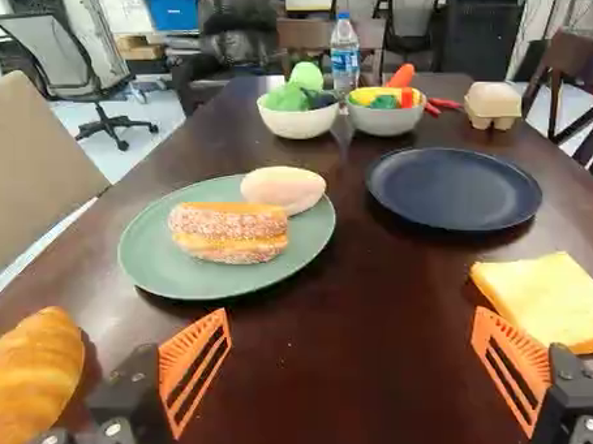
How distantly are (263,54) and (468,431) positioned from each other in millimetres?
2867

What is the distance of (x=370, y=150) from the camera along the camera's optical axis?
0.603 meters

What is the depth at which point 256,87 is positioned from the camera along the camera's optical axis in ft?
3.395

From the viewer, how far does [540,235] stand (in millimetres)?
345

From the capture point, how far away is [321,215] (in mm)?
415

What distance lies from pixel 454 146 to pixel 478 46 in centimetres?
282.4

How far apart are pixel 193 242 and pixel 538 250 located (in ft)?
1.305

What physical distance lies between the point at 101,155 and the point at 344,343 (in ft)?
9.983

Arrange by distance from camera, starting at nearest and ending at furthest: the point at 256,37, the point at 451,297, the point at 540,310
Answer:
1. the point at 540,310
2. the point at 451,297
3. the point at 256,37

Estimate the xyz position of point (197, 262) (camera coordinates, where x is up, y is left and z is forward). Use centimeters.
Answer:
(-4.8, 11.1, 37.7)

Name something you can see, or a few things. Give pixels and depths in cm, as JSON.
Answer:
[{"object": "bread slices", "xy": [554, 302], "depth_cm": 24.1}, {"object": "dark blue plate", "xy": [455, 189], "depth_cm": 44.5}, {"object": "green plate", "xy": [158, 272], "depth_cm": 36.5}]

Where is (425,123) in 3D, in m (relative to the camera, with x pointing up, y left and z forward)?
(0.226, -0.294, 0.693)

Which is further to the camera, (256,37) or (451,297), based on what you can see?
(256,37)

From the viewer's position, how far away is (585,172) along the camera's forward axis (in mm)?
454

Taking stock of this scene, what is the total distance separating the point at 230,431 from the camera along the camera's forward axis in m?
0.219

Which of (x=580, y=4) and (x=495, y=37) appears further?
(x=580, y=4)

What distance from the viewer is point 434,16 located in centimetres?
293.3

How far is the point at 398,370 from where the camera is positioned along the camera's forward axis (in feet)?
0.771
